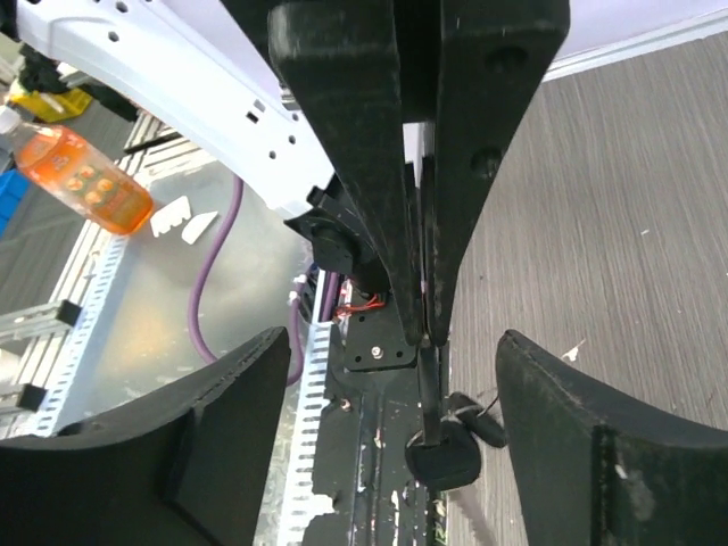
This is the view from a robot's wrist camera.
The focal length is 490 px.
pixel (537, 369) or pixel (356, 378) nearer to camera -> Pixel (537, 369)
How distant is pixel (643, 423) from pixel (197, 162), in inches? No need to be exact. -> 30 inches
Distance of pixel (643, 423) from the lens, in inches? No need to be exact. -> 3 inches
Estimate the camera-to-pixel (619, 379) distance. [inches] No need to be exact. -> 13 inches
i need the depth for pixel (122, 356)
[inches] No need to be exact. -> 24 inches
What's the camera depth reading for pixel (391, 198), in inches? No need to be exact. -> 5 inches
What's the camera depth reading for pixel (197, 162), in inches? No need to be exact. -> 30 inches
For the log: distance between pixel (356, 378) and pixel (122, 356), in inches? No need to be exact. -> 13 inches
